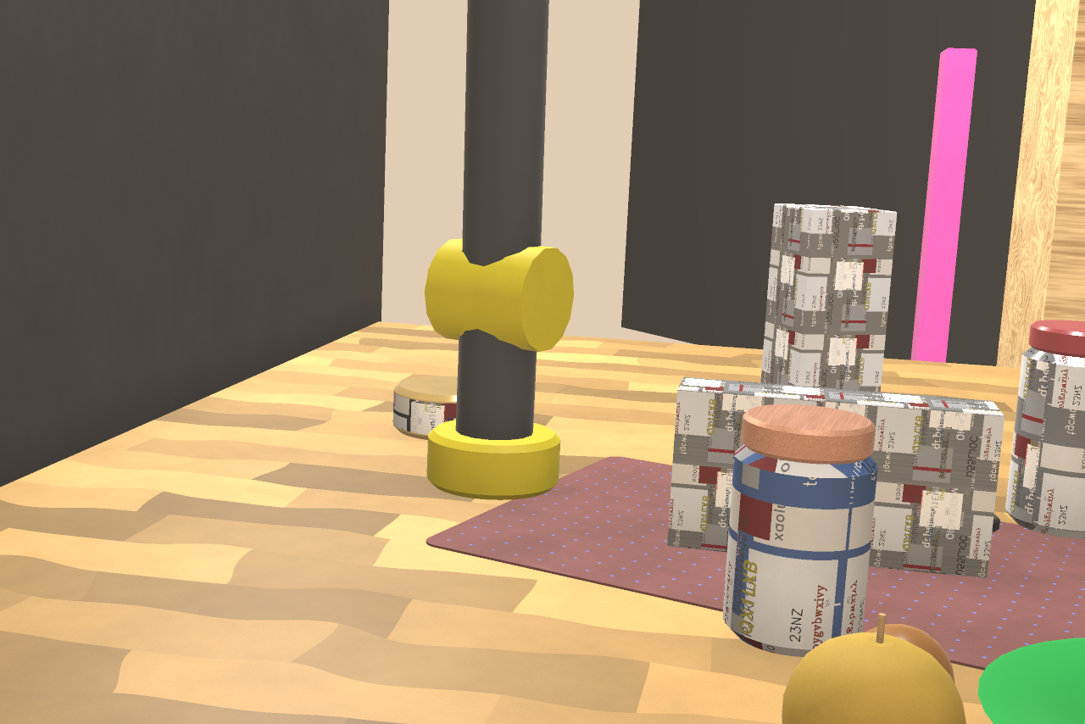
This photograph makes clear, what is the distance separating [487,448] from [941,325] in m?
2.068

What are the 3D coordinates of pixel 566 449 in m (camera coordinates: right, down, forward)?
(0.018, 0.065, 0.947)

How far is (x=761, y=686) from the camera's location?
0.547 metres

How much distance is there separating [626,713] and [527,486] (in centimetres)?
29.9

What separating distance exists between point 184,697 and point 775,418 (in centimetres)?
27.8

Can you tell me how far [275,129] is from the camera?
1.177 metres

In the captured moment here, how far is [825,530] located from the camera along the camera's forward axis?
56.1 centimetres

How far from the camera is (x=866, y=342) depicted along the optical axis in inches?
38.27

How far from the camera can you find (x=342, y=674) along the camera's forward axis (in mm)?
539

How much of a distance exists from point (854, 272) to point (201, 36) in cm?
53.8

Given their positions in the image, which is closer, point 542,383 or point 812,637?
point 812,637

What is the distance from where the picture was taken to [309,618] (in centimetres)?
59.9

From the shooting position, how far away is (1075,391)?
76.0cm

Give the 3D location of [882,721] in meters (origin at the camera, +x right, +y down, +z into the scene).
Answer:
(0.112, 0.118, 0.423)

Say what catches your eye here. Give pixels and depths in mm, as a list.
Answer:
- box (828, 296): 957 mm

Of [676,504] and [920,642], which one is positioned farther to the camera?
[676,504]

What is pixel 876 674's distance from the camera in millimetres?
431
